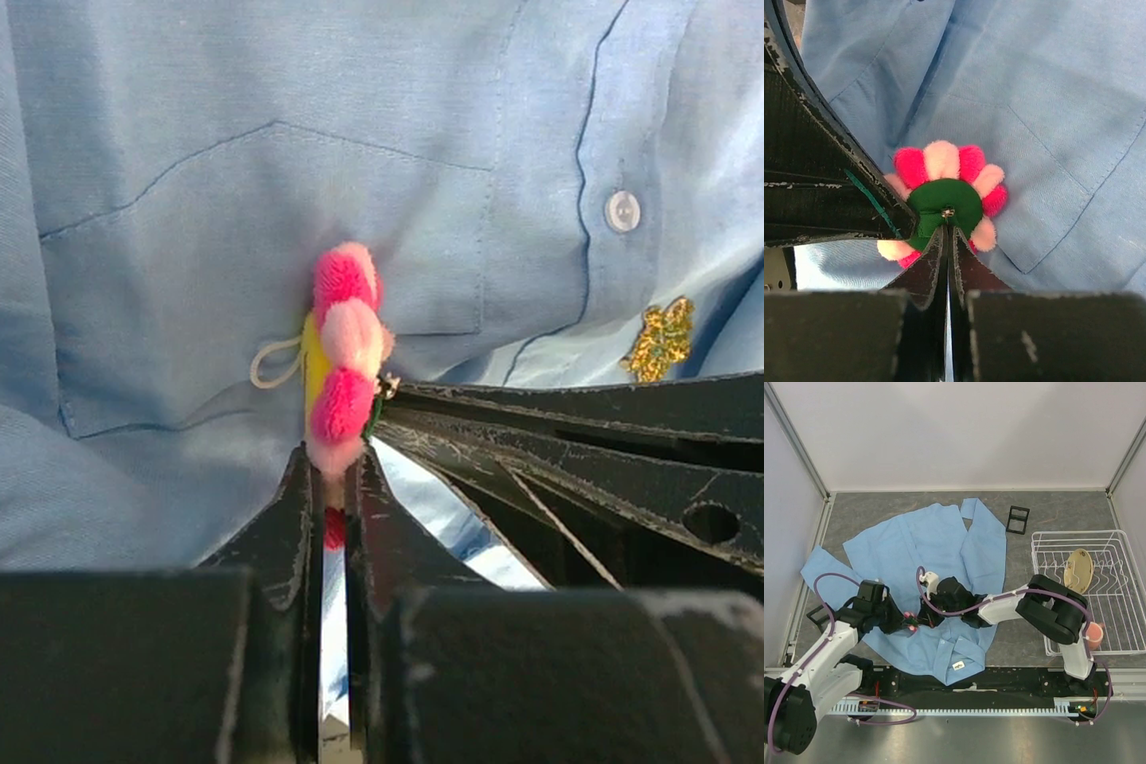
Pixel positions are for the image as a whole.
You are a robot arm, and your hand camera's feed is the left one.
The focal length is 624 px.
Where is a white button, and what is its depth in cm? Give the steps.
Position in the image: (623, 210)
Opposite edges: (623, 191), (623, 231)
Span in the image = 231 − 191 = 40 px
Real span ≈ 1.3 cm
Distance = focal length × real span / span in the image = 624 × 1.3 / 40 = 20.3 cm
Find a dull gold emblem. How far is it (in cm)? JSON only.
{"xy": [660, 338], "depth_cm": 25.1}
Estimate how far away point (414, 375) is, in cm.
18.8
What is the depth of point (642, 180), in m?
0.19
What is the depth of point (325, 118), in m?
0.14
